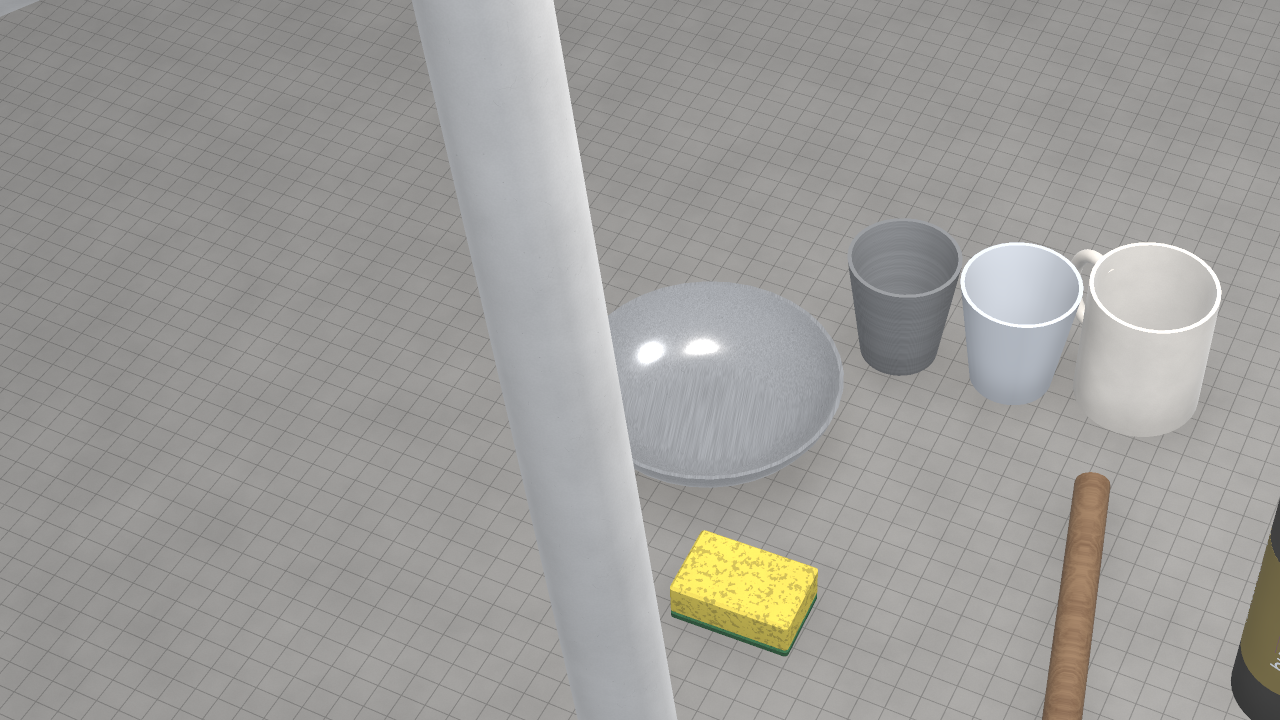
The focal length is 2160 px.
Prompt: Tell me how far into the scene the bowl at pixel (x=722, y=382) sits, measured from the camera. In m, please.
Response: 1.61 m

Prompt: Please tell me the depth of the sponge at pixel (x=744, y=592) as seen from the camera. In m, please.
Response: 1.43 m

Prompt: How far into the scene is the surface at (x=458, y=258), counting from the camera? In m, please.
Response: 1.71 m

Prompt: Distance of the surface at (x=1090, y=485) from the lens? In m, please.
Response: 1.50 m

